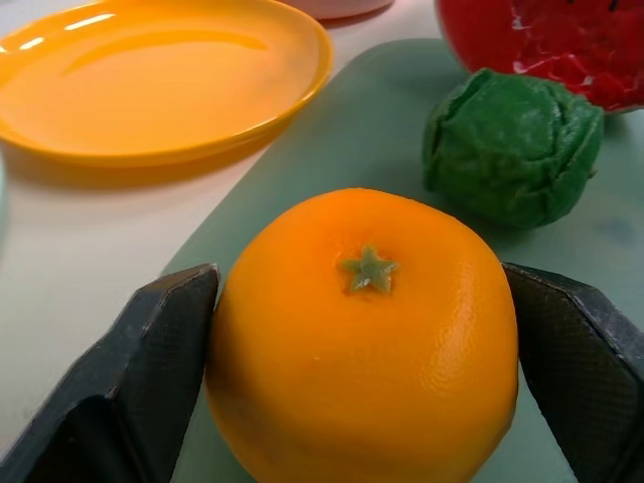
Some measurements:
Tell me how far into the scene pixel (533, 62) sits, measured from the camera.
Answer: 0.202 m.
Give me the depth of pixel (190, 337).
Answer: 0.081 m.
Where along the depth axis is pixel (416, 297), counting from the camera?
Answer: 0.075 m.
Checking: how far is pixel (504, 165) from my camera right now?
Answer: 0.130 m.
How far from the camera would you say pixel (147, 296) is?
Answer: 0.073 m.
